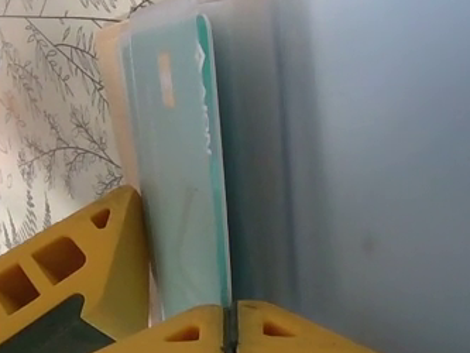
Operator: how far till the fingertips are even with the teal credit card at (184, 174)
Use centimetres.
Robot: 2.5 cm
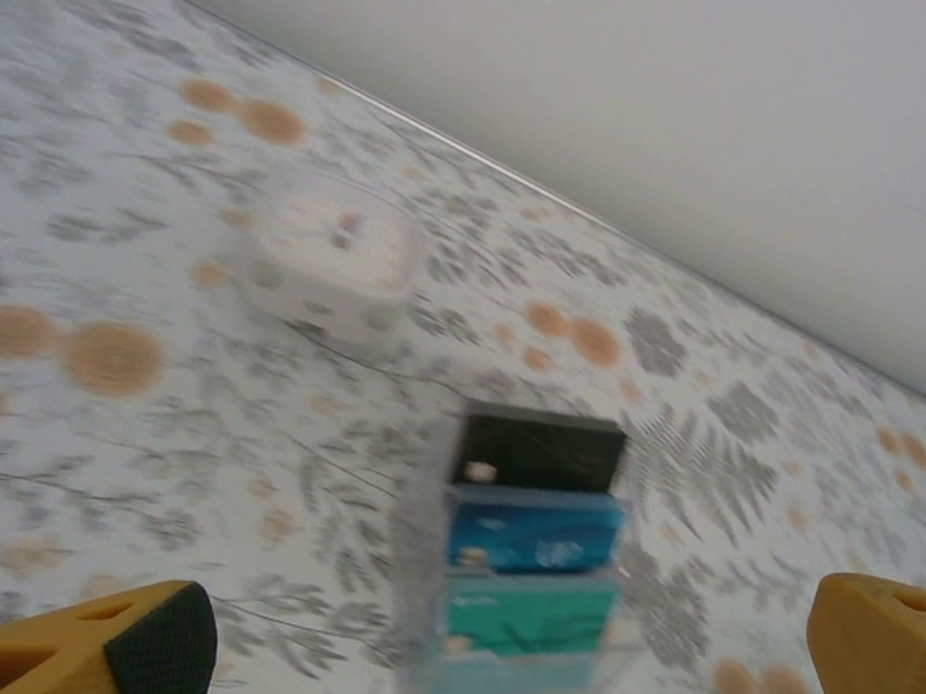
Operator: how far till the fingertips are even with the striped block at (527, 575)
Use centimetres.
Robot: 14.3 cm
